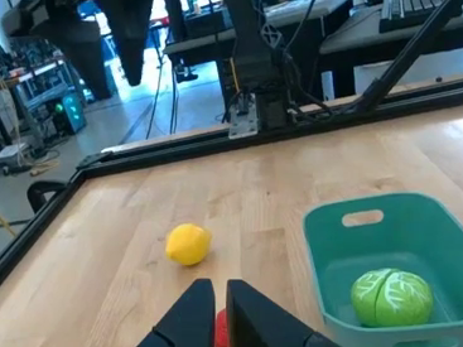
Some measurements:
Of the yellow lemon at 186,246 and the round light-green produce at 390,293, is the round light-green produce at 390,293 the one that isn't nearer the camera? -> no
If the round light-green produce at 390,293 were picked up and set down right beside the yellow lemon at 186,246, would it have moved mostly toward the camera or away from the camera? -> away from the camera
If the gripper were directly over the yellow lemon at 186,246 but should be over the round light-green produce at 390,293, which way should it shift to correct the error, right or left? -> right
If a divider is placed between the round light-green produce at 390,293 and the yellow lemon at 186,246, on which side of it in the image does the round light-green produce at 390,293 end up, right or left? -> right
